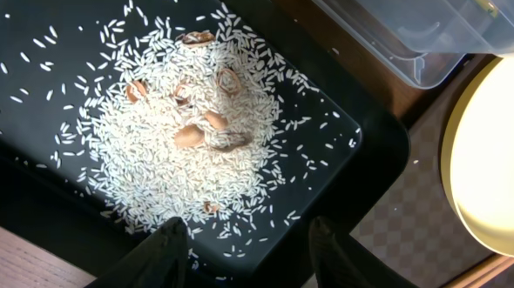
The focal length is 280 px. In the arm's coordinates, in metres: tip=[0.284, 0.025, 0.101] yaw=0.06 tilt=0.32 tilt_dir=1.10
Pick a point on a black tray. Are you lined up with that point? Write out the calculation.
Black tray: pixel (93, 1)
Going straight down, the gripper lands at: (220, 153)
Offset right in the picture ≈ -0.075 m
Offset up in the picture ≈ 0.096 m
Picture right, in the arm's axes = (cos(yaw), sin(yaw)) = (cos(0.06), sin(0.06)) = (0.998, 0.060)
Picture up, in the arm's axes = (-sin(yaw), cos(yaw)) = (-0.060, 0.998)
Move = offset right * picture right + offset up * picture up = -0.075 * (0.998, 0.060) + 0.096 * (-0.060, 0.998) = (-0.081, 0.091) m
Target = tip + move = (0.284, 0.025) + (-0.081, 0.091) = (0.203, 0.116) m
Distance to move = sqrt((-0.081)^2 + 0.091^2) = 0.122 m
Lined up (within 0.02 m)? 0.122 >= 0.02, so no
